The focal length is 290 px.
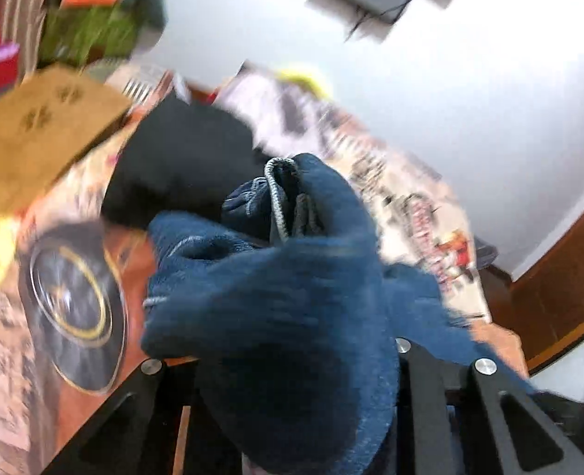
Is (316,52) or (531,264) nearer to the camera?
(316,52)

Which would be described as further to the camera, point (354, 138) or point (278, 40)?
point (278, 40)

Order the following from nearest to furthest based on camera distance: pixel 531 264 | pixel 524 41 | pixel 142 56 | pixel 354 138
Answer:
pixel 354 138 → pixel 524 41 → pixel 142 56 → pixel 531 264

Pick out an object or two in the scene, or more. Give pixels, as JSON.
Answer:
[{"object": "cardboard box", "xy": [27, 134]}, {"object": "denim shirt", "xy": [282, 301]}]

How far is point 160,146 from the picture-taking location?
25.4 cm

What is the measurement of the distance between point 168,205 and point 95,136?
0.41 meters

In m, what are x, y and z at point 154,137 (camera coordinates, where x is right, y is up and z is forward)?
(-0.148, 0.102, 0.263)

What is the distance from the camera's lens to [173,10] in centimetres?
104.0

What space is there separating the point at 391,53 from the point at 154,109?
3.963 feet

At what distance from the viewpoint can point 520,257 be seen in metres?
1.70

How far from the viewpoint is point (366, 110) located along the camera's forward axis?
1285 mm

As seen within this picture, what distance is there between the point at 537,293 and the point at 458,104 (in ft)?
4.87

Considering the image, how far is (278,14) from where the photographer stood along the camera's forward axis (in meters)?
1.03

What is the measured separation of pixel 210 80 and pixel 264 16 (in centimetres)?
44.6

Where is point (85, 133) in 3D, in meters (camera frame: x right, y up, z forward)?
(-0.439, 0.203, 0.448)

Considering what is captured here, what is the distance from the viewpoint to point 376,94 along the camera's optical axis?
122.2cm

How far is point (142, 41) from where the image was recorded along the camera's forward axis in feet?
3.81

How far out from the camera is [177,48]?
1.19 m
